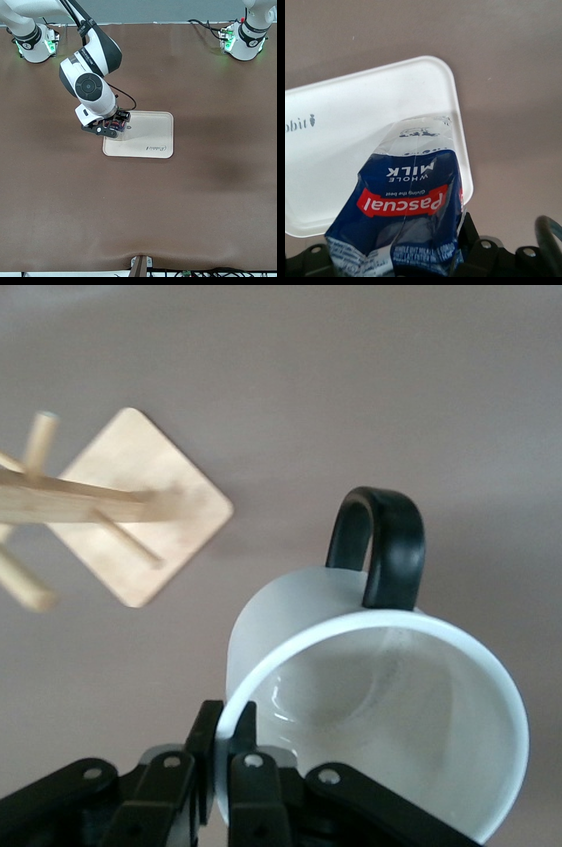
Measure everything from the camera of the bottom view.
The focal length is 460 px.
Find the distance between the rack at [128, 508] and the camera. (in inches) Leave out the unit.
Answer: 17.3
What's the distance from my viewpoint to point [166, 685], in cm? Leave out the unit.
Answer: 51.3
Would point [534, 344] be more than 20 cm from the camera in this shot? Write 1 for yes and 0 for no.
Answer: 1
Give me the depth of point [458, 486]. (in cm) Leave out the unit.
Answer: 48.8
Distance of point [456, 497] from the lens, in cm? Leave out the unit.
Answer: 48.9
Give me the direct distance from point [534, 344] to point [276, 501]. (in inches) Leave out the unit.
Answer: 11.9
